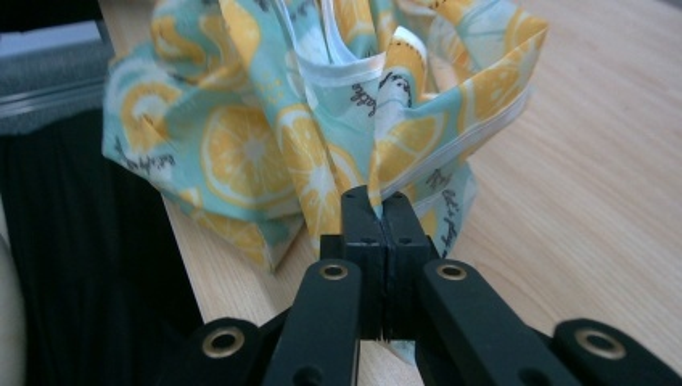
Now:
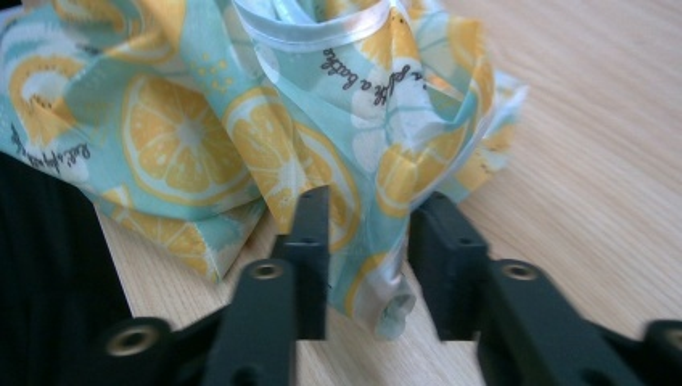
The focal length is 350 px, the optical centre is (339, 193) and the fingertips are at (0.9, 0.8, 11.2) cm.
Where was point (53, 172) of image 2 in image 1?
[144, 174]
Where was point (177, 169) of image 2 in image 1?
[240, 177]
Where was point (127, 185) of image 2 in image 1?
[200, 188]
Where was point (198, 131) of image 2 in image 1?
[260, 149]
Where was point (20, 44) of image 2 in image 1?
[127, 75]
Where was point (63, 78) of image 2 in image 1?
[162, 100]
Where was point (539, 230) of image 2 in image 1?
[533, 255]
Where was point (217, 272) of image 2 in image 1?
[272, 265]
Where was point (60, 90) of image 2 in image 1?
[161, 111]
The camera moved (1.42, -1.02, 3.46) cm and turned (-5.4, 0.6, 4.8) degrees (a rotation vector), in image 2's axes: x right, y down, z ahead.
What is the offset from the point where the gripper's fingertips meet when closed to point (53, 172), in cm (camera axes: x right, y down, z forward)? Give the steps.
In image 1: (144, 174)
Lens distortion: small
Without the rotation = (144, 174) rotated by (5.4, -0.6, -4.8) degrees = (135, 157)
Shift in x = 135 - 53 = 82 px
Pixels from centre = 135 - 339 = -204 px
Depth = (focal length * move right - pixels from centre * move ahead) / shift = (350 * 1.42 - (-204) * 3.46) / 82 = (497 - (-705.84)) / 82 = 1202.84 / 82 = 14.7 cm
Right of the camera = (x - centre x) * depth / focal length = (53 - 339) * 14.7 / 350 = -12.0 cm
Down from the camera = (y - centre y) * depth / focal length = (172 - 193) * 14.7 / 350 = -0.9 cm
Offset = (right, down, depth) - fingertips = (-12.0, -0.9, 14.7) - (0.9, 0.8, 11.2) = (-12.9, -1.7, 3.5) cm
If I closed now, would that point be between the fingertips? no
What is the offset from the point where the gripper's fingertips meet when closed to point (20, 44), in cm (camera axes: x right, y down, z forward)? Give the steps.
In image 1: (127, 75)
Lens distortion: small
Without the rotation = (127, 75) rotated by (5.4, -0.6, -4.8) degrees = (103, 55)
Shift in x = 103 - 20 = 83 px
Pixels from centre = 103 - 339 = -236 px
Depth = (focal length * move right - pixels from centre * move ahead) / shift = (350 * 1.42 - (-236) * 3.46) / 83 = (497 - (-816.56)) / 83 = 1313.56 / 83 = 15.8 cm
Right of the camera = (x - centre x) * depth / focal length = (20 - 339) * 15.8 / 350 = -14.4 cm
Down from the camera = (y - centre y) * depth / focal length = (44 - 193) * 15.8 / 350 = -6.7 cm
Offset = (right, down, depth) - fingertips = (-14.4, -6.7, 15.8) - (0.9, 0.8, 11.2) = (-15.3, -7.5, 4.6) cm
If I closed now, would that point be between the fingertips? no
